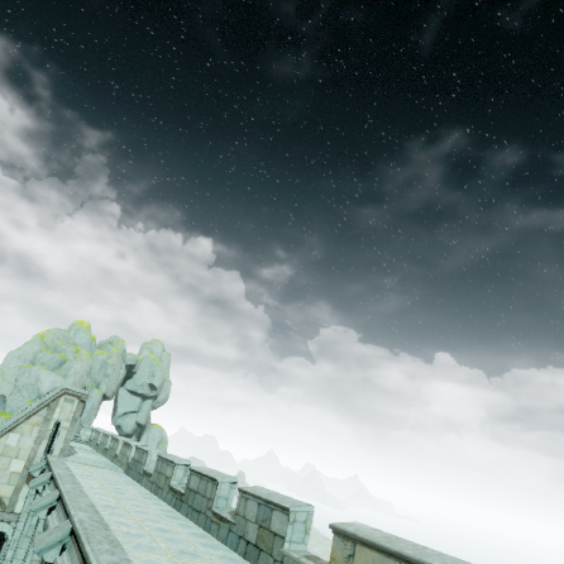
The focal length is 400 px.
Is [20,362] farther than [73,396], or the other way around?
[20,362]

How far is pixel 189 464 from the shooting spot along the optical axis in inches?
554

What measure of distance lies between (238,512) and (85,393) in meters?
12.9

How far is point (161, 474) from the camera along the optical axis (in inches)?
571

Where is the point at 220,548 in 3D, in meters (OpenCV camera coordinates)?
(-1.49, 6.54, 8.93)

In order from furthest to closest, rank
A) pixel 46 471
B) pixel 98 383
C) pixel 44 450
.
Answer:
1. pixel 98 383
2. pixel 44 450
3. pixel 46 471

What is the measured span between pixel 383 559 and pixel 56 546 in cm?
678

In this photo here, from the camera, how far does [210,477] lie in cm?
1123

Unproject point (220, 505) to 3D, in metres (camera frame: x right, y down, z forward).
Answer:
(-1.76, 6.50, 10.69)

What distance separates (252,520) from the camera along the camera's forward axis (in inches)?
350

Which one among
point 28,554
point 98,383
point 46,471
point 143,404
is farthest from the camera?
point 143,404

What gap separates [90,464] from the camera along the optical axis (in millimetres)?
17915

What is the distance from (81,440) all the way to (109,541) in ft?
90.2

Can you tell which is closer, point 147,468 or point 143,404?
point 147,468

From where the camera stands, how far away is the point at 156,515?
35.1 feet

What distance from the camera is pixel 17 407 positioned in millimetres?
30208

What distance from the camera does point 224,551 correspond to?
868 cm

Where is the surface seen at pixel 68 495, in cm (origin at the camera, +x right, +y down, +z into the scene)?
(-572, 584, 968)

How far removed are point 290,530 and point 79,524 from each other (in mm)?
4334

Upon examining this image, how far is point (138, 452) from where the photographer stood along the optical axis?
58.8 ft

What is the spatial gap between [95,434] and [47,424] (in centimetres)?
1220

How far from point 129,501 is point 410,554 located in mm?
9579

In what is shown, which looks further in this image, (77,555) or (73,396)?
(73,396)
